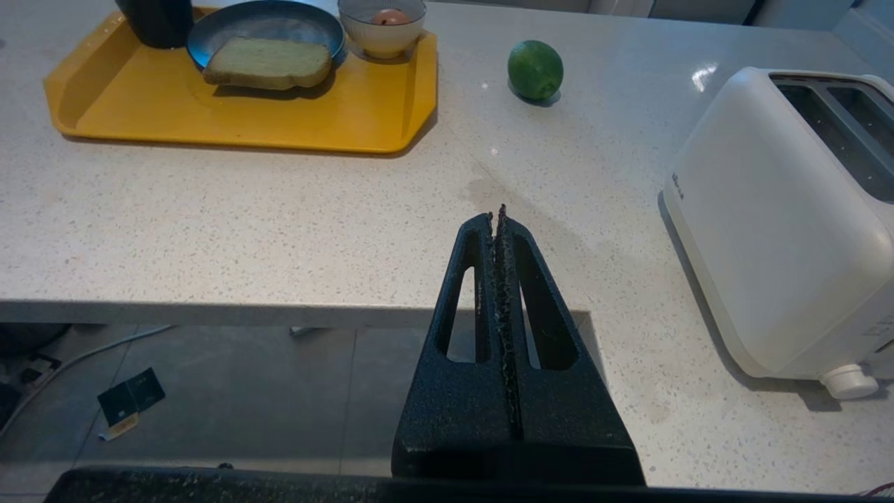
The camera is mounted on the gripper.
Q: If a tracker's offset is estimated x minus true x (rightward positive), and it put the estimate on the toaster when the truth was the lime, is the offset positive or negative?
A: positive
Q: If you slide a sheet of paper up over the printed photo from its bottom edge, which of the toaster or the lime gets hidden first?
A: the toaster
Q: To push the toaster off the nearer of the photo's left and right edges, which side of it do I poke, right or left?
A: left
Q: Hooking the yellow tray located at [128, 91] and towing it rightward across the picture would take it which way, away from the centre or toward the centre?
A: toward the centre
